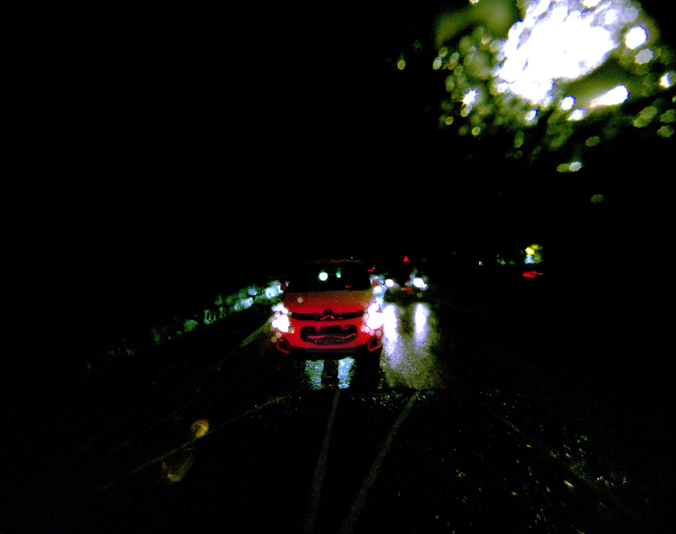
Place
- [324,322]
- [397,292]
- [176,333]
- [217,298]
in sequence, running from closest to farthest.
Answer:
[324,322] → [176,333] → [217,298] → [397,292]

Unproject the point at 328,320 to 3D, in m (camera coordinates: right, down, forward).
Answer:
(-0.16, 0.75, 3.52)

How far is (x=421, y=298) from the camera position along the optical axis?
36.5ft

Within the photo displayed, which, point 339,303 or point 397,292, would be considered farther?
point 397,292

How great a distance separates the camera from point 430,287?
17.1m

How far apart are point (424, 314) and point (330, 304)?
201 inches

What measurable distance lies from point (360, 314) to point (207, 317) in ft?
12.9

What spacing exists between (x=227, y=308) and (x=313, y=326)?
4.14 metres

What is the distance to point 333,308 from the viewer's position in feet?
12.5

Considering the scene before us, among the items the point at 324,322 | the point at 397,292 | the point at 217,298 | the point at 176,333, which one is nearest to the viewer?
the point at 324,322

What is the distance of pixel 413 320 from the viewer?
280 inches

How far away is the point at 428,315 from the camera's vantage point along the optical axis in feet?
25.6

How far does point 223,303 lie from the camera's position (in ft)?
20.5

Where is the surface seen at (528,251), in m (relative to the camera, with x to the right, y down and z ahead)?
(54.62, -5.26, 68.66)

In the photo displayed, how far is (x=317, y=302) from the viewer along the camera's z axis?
4.03 meters

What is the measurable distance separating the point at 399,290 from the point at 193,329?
849 centimetres

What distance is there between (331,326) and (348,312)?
0.39 metres

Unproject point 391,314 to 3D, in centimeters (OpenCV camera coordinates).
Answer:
(179, 154, 815)

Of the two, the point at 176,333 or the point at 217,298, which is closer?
the point at 176,333

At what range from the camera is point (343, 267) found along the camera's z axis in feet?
16.8

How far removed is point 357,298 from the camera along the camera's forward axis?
13.2 feet

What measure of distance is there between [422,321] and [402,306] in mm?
4097

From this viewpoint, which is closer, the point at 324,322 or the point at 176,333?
the point at 324,322
